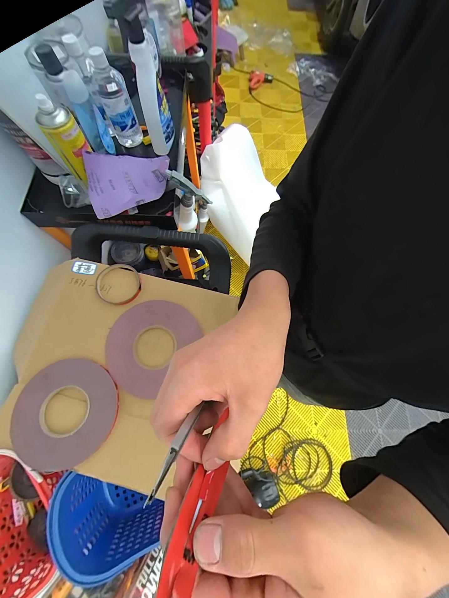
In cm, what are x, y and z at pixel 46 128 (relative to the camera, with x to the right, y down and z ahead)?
(-31.2, -29.9, 37.9)

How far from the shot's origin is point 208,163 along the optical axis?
3.449ft

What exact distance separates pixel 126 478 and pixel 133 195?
56.9 cm

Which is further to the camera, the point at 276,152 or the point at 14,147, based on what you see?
the point at 276,152

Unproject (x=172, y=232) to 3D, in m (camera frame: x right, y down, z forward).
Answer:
(-0.122, -0.157, 0.512)

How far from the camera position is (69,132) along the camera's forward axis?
39.0 centimetres

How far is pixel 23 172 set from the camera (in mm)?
469

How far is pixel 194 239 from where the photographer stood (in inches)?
20.22

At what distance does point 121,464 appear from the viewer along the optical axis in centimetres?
35.2

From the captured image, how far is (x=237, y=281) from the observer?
5.055 ft

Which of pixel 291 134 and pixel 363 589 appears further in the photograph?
pixel 291 134

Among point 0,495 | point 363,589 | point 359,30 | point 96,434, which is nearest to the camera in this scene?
point 363,589

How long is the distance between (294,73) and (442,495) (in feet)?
9.153

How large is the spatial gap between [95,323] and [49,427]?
183 millimetres

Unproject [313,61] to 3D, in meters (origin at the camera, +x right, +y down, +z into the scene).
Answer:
(0.750, -1.999, 1.814)

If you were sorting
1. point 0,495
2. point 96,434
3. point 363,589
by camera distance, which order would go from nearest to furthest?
point 363,589 → point 96,434 → point 0,495

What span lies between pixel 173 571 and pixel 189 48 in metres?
1.166

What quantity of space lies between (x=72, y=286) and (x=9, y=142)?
30.0 cm

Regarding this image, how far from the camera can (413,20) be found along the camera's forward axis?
151 millimetres

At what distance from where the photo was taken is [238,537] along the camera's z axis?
0.385ft

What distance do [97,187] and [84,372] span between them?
15.53 inches

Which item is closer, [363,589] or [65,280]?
[363,589]

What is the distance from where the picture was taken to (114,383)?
39.6 cm
